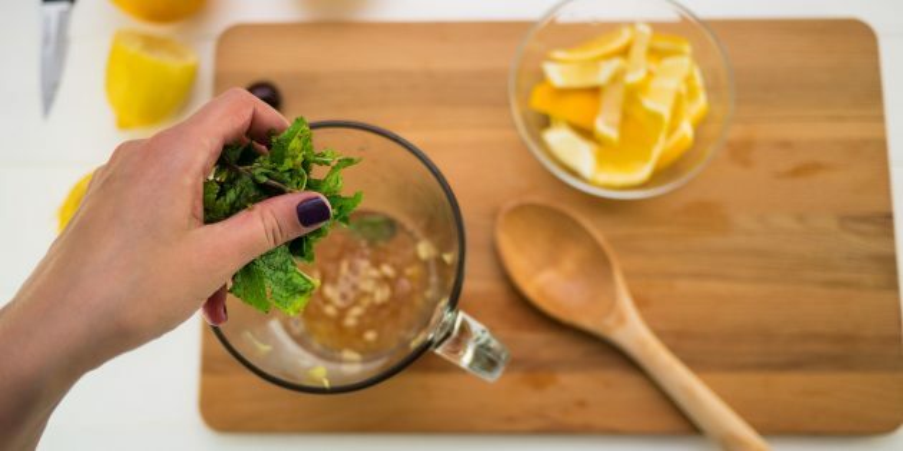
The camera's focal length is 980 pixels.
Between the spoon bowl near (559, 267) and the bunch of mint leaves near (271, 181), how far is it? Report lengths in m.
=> 0.208 m.
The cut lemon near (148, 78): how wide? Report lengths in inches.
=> 2.4 in.
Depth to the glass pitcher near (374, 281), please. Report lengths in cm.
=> 57.2 cm.
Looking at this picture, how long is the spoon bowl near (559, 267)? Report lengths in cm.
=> 8.7 cm.
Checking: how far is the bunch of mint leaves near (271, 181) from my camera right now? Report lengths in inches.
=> 17.2 in.
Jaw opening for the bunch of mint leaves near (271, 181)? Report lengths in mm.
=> 88 mm.
